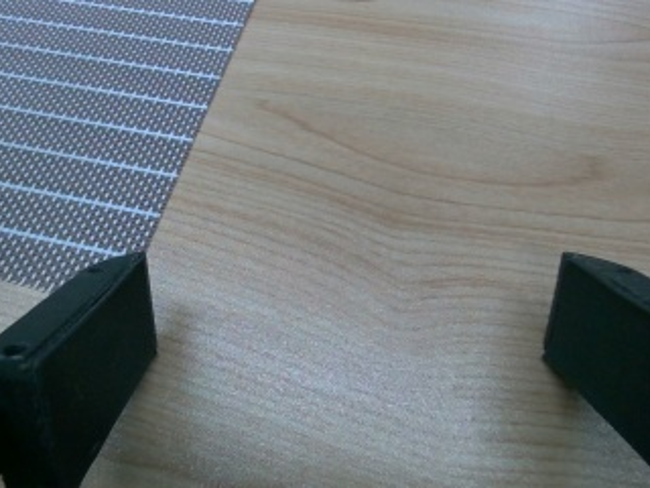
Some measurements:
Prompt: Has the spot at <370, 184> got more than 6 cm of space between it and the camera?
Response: yes

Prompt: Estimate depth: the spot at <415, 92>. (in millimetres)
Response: 136 mm

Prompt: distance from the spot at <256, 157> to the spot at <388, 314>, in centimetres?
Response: 5.6 cm

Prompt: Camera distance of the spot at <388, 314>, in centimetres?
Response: 10.3 cm

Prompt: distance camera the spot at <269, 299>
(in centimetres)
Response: 10.4 cm

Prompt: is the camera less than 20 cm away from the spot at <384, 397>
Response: yes

